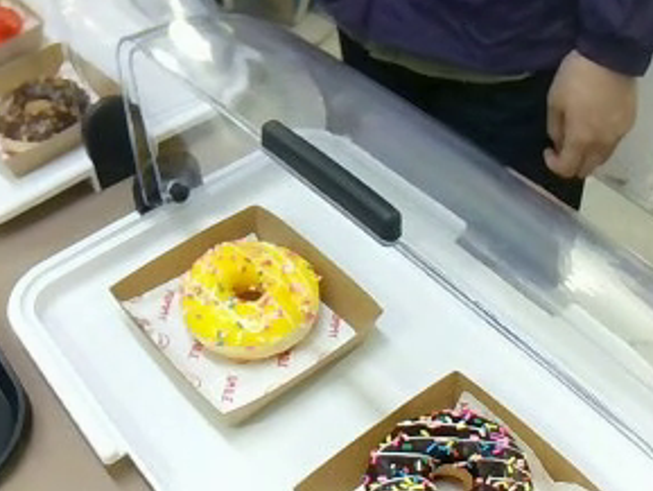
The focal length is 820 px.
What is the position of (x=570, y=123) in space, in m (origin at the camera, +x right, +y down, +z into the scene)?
(0.189, -0.095, 0.609)

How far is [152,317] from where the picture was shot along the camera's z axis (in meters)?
0.558

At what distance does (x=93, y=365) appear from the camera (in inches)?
21.09

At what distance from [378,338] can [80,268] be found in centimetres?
22.5

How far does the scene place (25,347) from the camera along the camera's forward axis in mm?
523

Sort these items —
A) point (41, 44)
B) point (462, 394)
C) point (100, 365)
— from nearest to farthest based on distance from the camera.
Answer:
point (462, 394) < point (100, 365) < point (41, 44)

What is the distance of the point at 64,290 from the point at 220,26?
0.729ft

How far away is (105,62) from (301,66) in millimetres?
139

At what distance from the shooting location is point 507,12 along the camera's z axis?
65.2 centimetres

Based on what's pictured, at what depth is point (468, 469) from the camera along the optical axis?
1.411ft

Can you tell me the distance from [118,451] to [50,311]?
15.0 centimetres

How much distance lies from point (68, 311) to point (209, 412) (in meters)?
0.142

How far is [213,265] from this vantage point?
54.9 cm

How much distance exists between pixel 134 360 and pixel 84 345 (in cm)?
4.1

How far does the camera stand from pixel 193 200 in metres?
0.632

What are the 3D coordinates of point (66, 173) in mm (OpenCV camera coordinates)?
(-213, -61, 649)

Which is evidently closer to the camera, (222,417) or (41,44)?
(222,417)

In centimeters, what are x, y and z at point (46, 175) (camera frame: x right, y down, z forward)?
(-24.1, -6.3, 67.7)

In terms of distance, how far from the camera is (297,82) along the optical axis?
0.526m

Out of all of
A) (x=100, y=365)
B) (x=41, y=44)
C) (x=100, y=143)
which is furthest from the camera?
(x=41, y=44)

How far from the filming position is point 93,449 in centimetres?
49.7

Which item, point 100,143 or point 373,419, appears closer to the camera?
point 373,419
